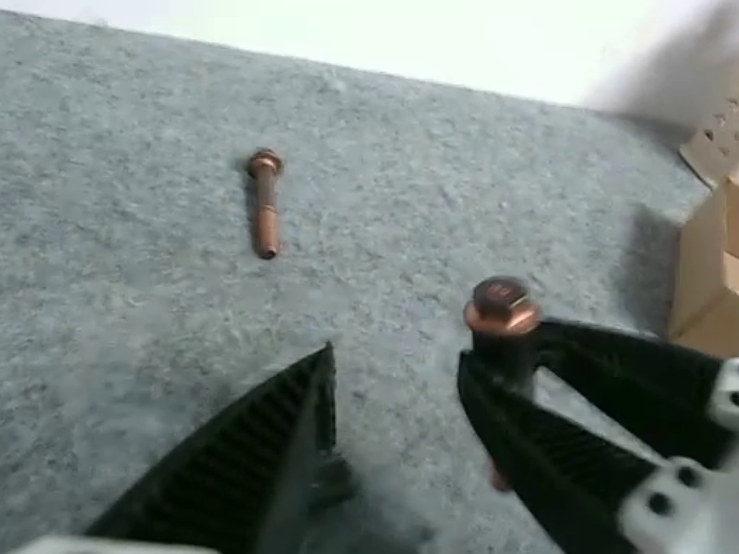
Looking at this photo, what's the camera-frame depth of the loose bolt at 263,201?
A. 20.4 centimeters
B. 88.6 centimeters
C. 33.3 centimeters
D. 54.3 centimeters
C
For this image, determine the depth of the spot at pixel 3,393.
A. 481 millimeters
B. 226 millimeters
B
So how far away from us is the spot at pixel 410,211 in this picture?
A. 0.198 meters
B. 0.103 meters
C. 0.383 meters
C
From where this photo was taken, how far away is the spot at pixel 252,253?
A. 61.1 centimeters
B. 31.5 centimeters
B
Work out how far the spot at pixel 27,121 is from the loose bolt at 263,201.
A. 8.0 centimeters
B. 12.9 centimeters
B
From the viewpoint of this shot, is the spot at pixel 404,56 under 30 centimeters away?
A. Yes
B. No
B
